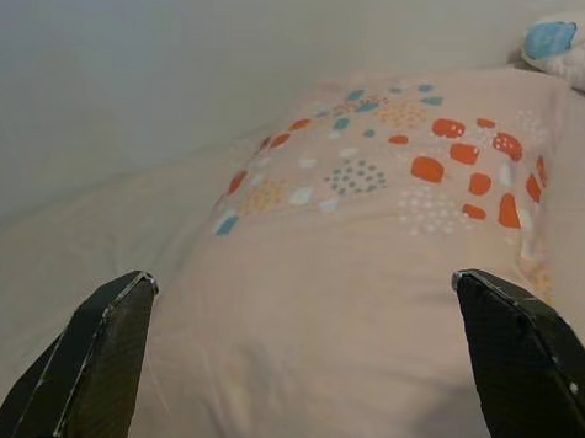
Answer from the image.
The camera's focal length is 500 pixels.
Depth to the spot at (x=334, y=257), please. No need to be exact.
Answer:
0.39 meters
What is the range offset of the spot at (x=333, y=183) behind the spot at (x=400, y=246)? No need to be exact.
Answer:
0.06 meters
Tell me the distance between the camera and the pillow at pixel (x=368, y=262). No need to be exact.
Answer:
0.38 meters
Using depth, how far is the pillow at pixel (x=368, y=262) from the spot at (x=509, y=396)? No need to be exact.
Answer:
0.30 meters
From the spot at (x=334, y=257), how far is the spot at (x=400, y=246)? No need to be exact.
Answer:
0.05 meters
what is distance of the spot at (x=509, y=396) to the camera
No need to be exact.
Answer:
0.09 meters
